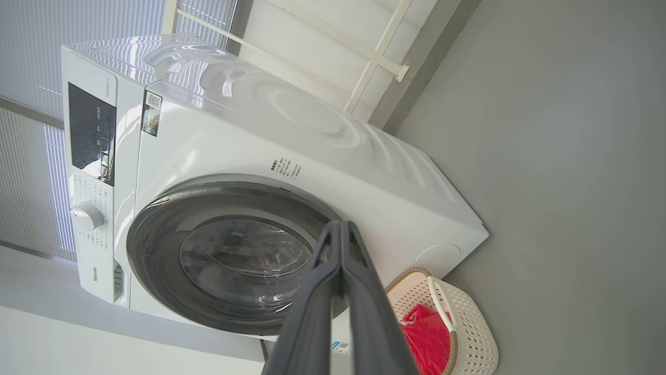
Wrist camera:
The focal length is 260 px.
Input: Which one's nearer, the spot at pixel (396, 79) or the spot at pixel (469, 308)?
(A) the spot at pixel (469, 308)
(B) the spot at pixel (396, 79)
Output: A
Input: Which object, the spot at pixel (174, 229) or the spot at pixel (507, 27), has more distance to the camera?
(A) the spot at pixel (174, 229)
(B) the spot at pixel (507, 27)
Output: B
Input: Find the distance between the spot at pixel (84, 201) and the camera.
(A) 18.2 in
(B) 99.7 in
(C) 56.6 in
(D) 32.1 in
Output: A
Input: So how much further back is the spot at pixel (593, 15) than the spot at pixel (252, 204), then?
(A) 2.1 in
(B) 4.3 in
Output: B
